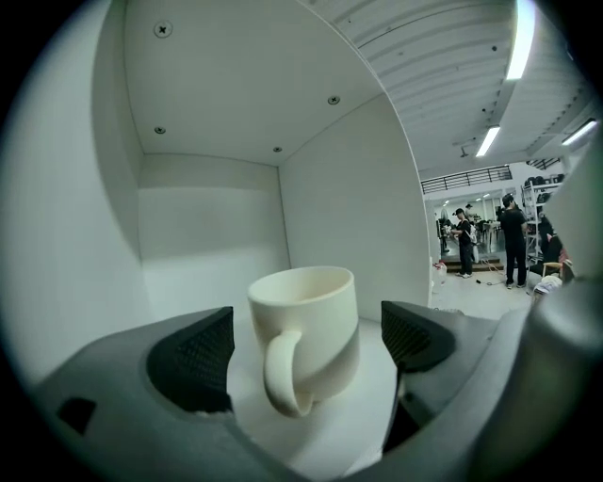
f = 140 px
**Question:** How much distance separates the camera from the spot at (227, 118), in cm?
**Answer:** 13.6 cm

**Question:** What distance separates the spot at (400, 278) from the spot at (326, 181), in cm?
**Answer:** 16.4 cm

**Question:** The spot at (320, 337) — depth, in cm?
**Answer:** 7.1 cm

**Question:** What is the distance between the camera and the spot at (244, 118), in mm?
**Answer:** 145 mm

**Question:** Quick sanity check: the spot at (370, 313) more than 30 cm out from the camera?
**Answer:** nope

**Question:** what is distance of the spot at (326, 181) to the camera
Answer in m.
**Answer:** 0.203 m

